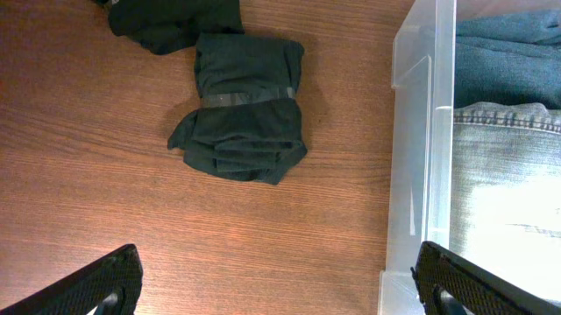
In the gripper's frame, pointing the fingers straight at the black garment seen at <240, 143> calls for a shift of 4.1 centimetres to the left and 4.0 centimetres down.
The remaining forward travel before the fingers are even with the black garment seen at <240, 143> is 19.3 centimetres.
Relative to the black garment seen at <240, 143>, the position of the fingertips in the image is lower.
